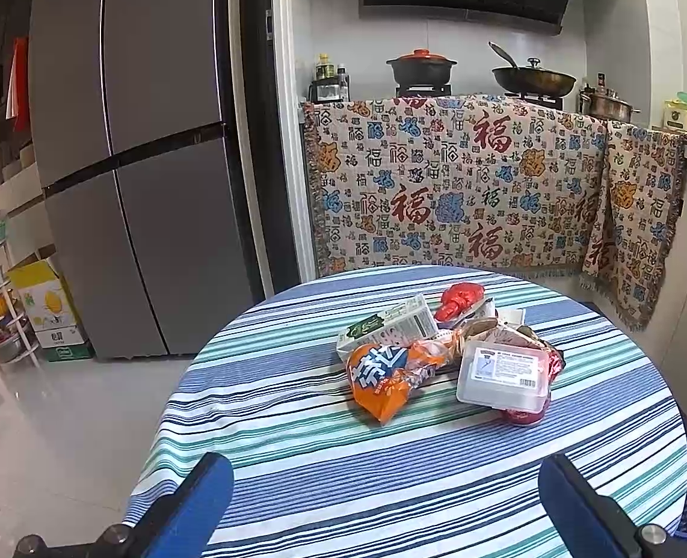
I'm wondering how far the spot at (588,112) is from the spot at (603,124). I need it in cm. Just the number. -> 18.1
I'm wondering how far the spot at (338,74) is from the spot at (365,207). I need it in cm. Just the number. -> 69.3
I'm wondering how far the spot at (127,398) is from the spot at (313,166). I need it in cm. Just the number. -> 110.9
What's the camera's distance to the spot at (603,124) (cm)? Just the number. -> 90.4
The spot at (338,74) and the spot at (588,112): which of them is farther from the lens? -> spot at (338,74)
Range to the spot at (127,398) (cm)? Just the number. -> 122.4
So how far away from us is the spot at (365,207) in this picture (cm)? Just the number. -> 110.4
